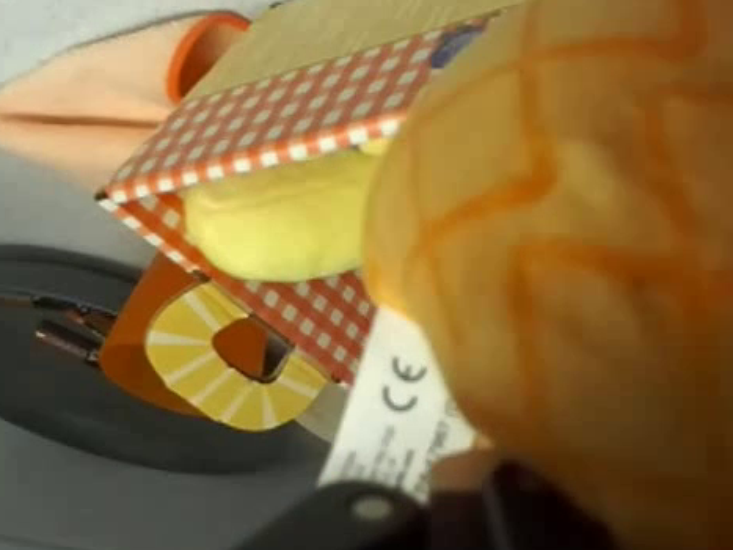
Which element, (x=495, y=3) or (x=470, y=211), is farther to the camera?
(x=495, y=3)

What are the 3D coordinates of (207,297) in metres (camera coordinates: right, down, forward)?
(-0.057, 0.008, 0.414)

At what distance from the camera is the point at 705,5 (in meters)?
0.126

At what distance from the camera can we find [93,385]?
0.746 metres

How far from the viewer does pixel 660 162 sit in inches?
4.72

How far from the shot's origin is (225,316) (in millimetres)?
420

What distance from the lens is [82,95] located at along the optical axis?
47.9 cm

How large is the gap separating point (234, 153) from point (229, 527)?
225 millimetres

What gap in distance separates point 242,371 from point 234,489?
368mm

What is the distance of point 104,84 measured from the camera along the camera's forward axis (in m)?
0.467

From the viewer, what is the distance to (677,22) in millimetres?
126

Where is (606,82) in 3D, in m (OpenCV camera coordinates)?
(0.026, -0.021, 0.124)

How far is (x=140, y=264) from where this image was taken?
62.2cm

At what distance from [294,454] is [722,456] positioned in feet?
2.185

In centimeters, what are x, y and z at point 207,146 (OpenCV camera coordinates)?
(-4.7, -3.8, 34.7)

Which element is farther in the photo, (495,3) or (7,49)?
(7,49)

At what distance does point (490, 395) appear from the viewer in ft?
0.419

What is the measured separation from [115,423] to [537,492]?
68.0 cm

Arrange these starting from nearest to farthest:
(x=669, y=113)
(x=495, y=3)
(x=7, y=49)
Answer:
(x=669, y=113), (x=495, y=3), (x=7, y=49)

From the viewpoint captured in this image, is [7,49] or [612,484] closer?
[612,484]

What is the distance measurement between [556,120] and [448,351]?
0.095 feet

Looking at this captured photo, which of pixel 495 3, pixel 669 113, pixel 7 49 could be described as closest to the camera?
pixel 669 113
